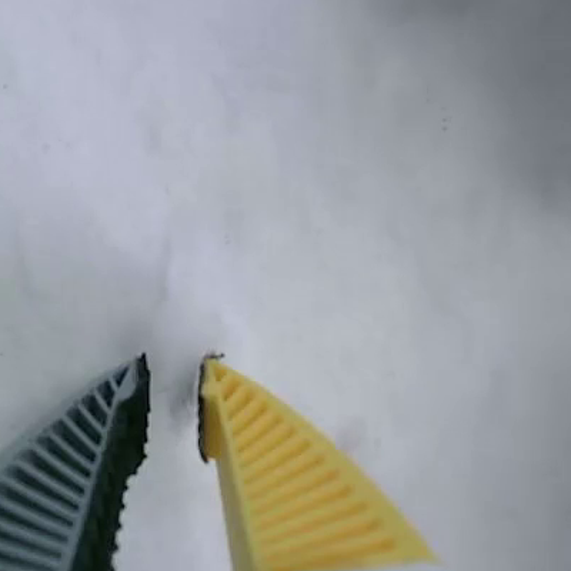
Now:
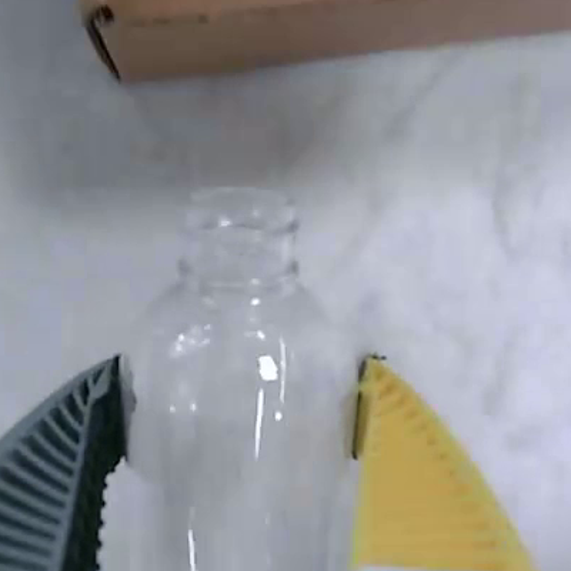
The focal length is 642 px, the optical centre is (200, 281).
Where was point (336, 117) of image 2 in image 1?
out of view
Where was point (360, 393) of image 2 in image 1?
moved
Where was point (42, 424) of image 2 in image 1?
on the gripper
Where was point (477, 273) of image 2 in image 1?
out of view
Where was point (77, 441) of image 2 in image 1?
on the gripper
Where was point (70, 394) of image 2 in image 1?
on the gripper
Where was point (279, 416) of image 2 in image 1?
out of view
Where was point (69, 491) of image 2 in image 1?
on the gripper
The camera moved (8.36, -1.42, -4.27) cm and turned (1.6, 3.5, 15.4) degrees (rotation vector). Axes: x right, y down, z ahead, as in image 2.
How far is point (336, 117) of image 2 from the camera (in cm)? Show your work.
Same point in image 1: out of view, so can't triangulate
Estimated depth ≈ 17.2 cm
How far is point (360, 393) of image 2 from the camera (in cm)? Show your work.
Same point in image 1: it moved, so can't triangulate
Estimated depth ≈ 12.3 cm
